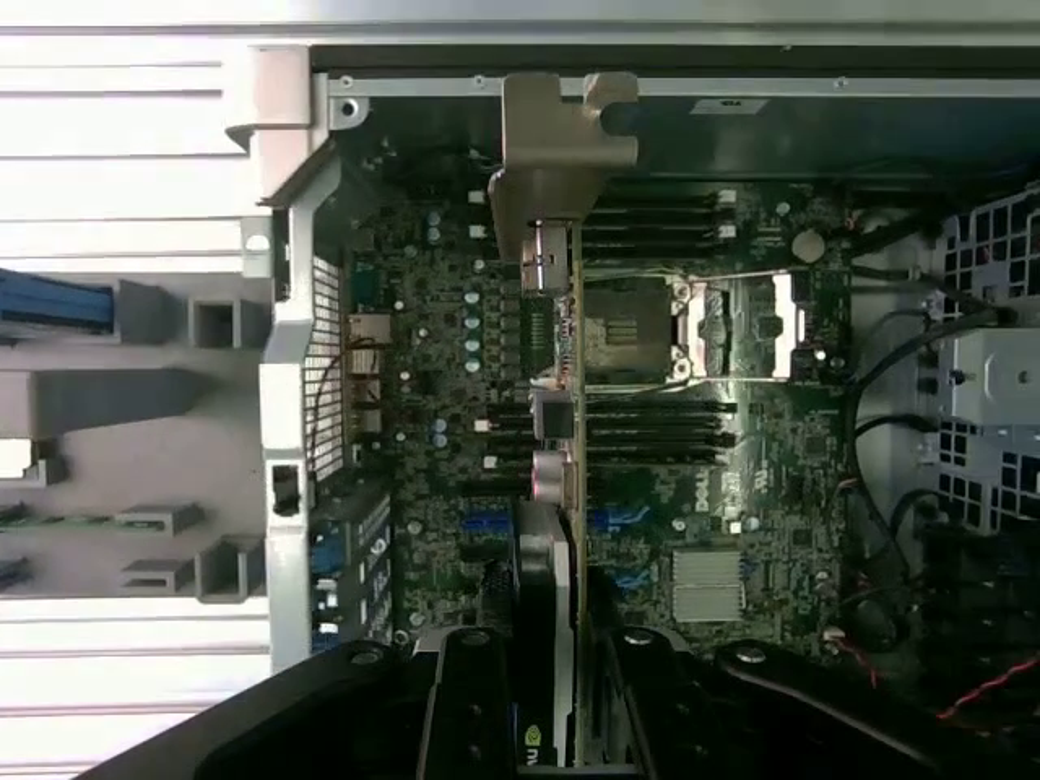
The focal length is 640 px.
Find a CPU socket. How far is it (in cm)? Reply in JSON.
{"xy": [650, 324], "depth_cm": 38.9}
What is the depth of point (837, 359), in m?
0.39
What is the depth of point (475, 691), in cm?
8.9
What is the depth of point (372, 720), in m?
0.10
